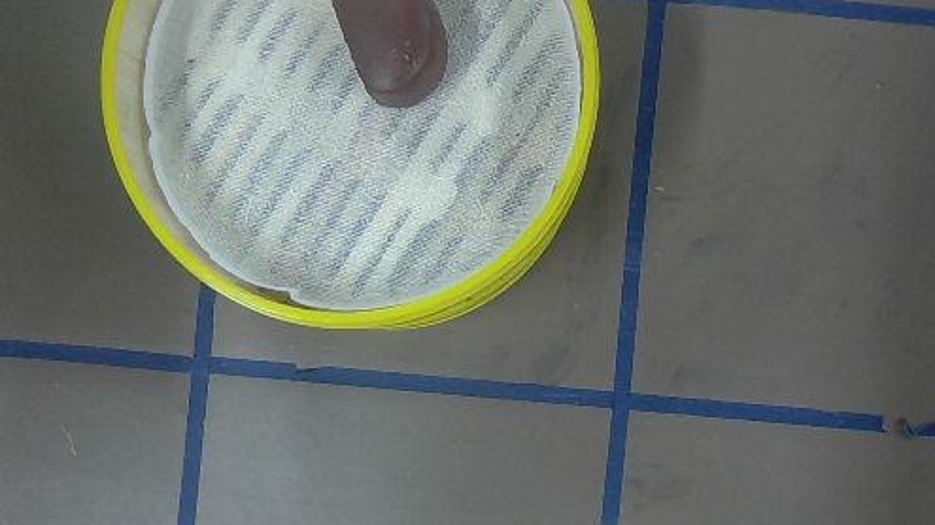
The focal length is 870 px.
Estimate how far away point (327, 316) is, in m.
0.381
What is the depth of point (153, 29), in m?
0.400
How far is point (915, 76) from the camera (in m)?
0.505
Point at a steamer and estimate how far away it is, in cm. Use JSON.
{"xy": [320, 203], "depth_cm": 42.0}
